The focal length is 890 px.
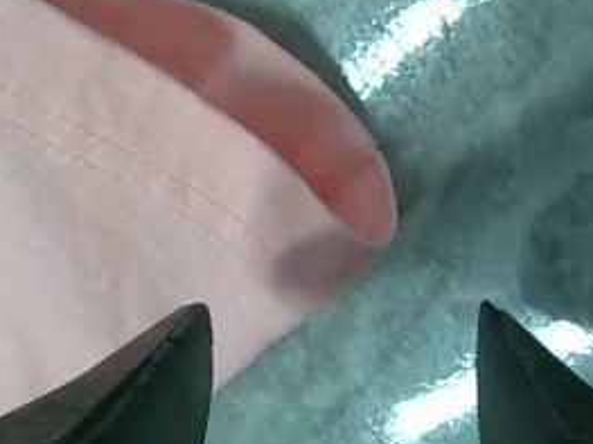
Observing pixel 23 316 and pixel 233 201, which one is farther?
pixel 23 316

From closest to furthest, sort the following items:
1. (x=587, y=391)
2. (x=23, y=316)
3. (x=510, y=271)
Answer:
1. (x=587, y=391)
2. (x=510, y=271)
3. (x=23, y=316)

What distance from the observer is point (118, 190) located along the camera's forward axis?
16.7 cm

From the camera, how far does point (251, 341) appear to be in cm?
17.3

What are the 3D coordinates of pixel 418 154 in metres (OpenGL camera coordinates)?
(0.022, 0.012, -0.155)

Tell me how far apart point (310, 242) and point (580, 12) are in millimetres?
59

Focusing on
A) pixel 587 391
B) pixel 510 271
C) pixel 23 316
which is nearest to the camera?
pixel 587 391

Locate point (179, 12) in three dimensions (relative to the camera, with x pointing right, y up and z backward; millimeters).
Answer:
(-21, 37, -159)

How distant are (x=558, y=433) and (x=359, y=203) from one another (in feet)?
0.239

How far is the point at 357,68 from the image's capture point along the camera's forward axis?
0.509ft

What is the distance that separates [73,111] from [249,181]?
1.35 inches

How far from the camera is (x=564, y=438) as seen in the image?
0.287ft

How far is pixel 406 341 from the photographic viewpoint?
17.0 cm

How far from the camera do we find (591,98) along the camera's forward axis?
0.137 m

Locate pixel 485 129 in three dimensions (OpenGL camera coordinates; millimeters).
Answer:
(32, 16, -147)

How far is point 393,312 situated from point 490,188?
3.3 cm

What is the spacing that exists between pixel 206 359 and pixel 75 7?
0.226ft

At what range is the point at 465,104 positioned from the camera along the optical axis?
14.8 centimetres

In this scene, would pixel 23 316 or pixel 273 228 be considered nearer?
pixel 273 228

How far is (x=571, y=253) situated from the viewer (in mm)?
147

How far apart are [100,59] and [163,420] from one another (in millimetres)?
66

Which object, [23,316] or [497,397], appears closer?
[497,397]

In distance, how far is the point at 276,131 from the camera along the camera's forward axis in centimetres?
15.7
